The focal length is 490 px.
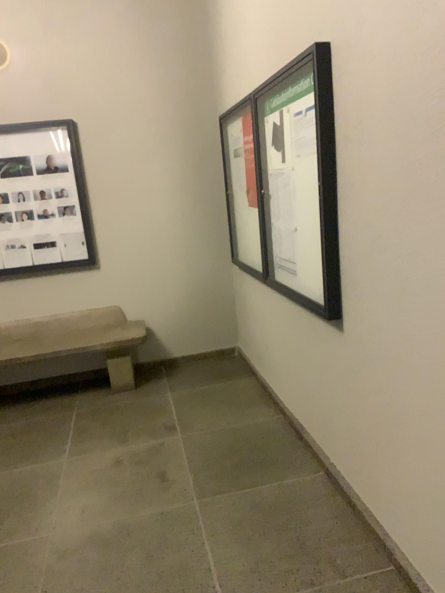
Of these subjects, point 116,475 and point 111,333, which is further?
point 111,333

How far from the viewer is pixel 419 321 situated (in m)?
1.55

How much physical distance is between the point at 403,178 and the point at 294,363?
1.57 meters

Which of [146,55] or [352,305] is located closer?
[352,305]

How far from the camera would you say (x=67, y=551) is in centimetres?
217

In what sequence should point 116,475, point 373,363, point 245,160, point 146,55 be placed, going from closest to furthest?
point 373,363
point 116,475
point 245,160
point 146,55

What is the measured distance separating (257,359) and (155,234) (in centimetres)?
135

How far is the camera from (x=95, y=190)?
3.97m

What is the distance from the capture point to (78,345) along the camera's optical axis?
3.70 metres

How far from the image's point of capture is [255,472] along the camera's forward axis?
260 centimetres

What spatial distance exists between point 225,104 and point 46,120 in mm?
1392

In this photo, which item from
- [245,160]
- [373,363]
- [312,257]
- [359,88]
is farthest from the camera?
[245,160]

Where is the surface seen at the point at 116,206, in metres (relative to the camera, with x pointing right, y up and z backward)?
(-0.86, 0.68, -4.03)

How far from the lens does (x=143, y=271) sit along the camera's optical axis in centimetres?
417

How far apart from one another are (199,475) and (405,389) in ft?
4.44

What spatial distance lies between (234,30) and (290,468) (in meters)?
2.79

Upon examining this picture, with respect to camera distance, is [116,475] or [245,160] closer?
[116,475]

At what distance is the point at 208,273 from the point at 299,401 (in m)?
1.69

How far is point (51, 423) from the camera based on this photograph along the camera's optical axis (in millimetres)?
3424

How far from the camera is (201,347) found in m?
4.43

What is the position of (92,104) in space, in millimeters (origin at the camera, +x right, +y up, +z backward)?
(-1002, 1445, -3846)

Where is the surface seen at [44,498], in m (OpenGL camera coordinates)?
(-0.92, -1.08, -2.57)

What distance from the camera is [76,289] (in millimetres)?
4094
